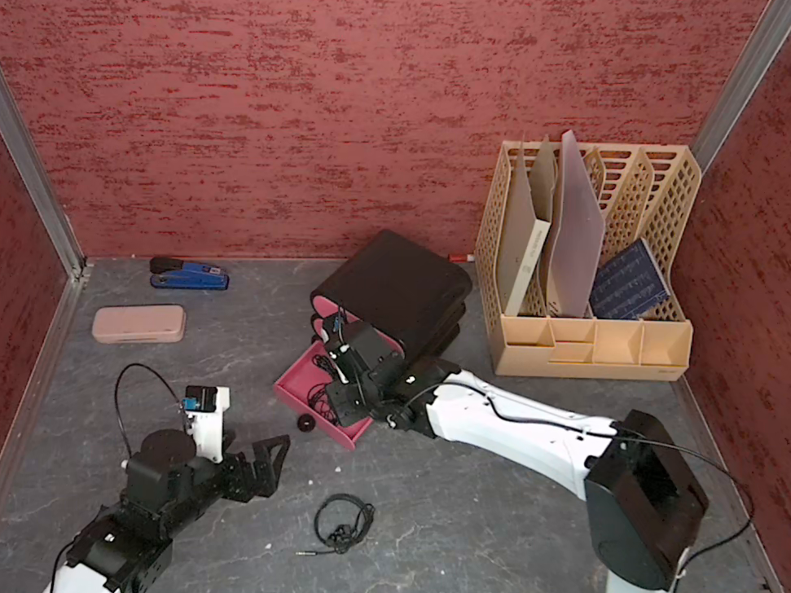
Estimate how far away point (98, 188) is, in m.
1.135
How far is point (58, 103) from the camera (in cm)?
99.0
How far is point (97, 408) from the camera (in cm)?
101.5
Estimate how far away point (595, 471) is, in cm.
48.2
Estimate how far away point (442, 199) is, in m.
1.145
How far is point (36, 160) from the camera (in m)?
1.061
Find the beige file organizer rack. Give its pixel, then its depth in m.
(577, 250), 1.033 m
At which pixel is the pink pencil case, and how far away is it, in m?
(112, 324), 1.108 m
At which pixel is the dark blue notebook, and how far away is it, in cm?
(630, 283), 103.4 cm
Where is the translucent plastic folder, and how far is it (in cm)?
(577, 247), 103.3 cm
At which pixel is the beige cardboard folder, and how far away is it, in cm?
(526, 232), 88.7 cm
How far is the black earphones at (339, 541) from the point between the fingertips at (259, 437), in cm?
20.5
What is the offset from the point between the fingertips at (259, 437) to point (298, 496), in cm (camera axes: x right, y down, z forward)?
4.8, 11.2, 10.4
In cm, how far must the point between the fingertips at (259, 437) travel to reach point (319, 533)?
18.9
